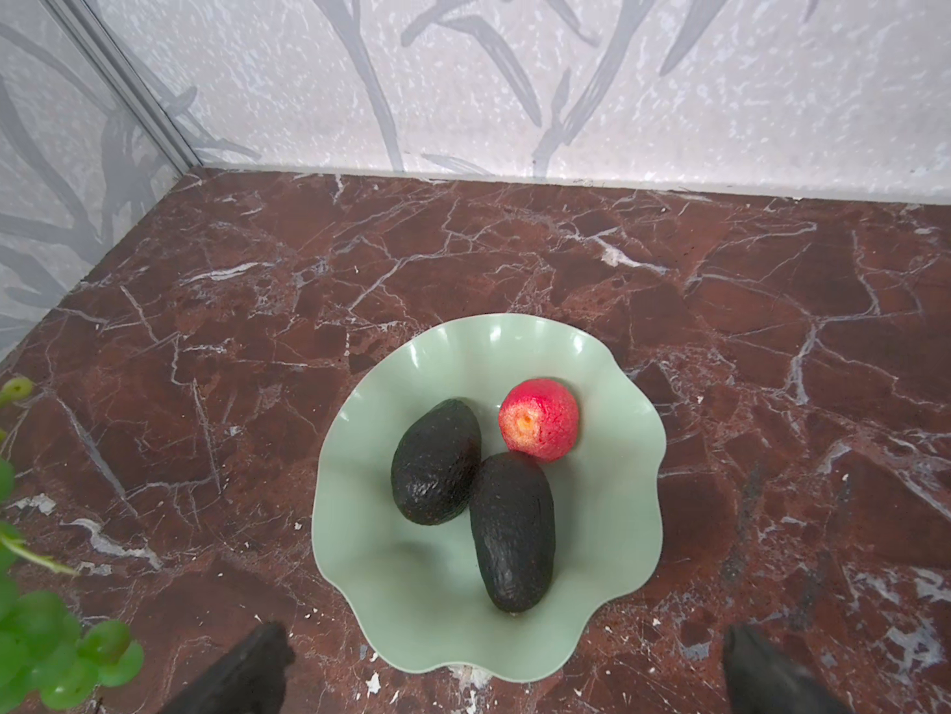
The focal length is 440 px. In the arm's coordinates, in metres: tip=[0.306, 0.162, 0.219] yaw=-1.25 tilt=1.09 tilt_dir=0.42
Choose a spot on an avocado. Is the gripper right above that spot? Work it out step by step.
Avocado: at (512, 499)
Where the gripper would land: (560, 691)
Error right in the picture ≈ -0.018 m
Error up in the picture ≈ 0.091 m
Picture right, in the arm's axes = (cos(yaw), sin(yaw)) = (cos(-1.25), sin(-1.25)) = (0.315, -0.949)
Picture up, in the arm's axes = (-sin(yaw), cos(yaw)) = (0.949, 0.315)
Move = error right * picture right + error up * picture up = -0.018 * (0.315, -0.949) + 0.091 * (0.949, 0.315) = (0.081, 0.046) m
New position = tip + move = (0.306, 0.162) + (0.081, 0.046) = (0.387, 0.208) m
Length of the move = sqrt(0.081^2 + 0.046^2) = 0.093 m
Lined up (within 0.02 m)? 0.093 >= 0.02, so no
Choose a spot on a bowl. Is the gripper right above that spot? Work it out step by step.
Bowl: at (404, 572)
Where the gripper would land: (560, 691)
Error right in the picture ≈ -0.095 m
Error up in the picture ≈ 0.061 m
Picture right, in the arm's axes = (cos(yaw), sin(yaw)) = (cos(-1.25), sin(-1.25)) = (0.315, -0.949)
Picture up, in the arm's axes = (-sin(yaw), cos(yaw)) = (0.949, 0.315)
Move = error right * picture right + error up * picture up = -0.095 * (0.315, -0.949) + 0.061 * (0.949, 0.315) = (0.028, 0.109) m
New position = tip + move = (0.306, 0.162) + (0.028, 0.109) = (0.334, 0.271) m
Length of the move = sqrt(0.028^2 + 0.109^2) = 0.113 m
Lined up (within 0.02 m)? 0.113 >= 0.02, so no
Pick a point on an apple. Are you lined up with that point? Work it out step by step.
Apple: at (538, 418)
Where the gripper would land: (560, 691)
Error right in the picture ≈ 0.002 m
Error up in the picture ≈ 0.142 m
Picture right, in the arm's axes = (cos(yaw), sin(yaw)) = (cos(-1.25), sin(-1.25)) = (0.315, -0.949)
Picture up, in the arm's axes = (-sin(yaw), cos(yaw)) = (0.949, 0.315)
Move = error right * picture right + error up * picture up = 0.002 * (0.315, -0.949) + 0.142 * (0.949, 0.315) = (0.135, 0.043) m
New position = tip + move = (0.306, 0.162) + (0.135, 0.043) = (0.441, 0.205) m
Length of the move = sqrt(0.135^2 + 0.043^2) = 0.142 m
Lined up (within 0.02 m)? 0.142 >= 0.02, so no
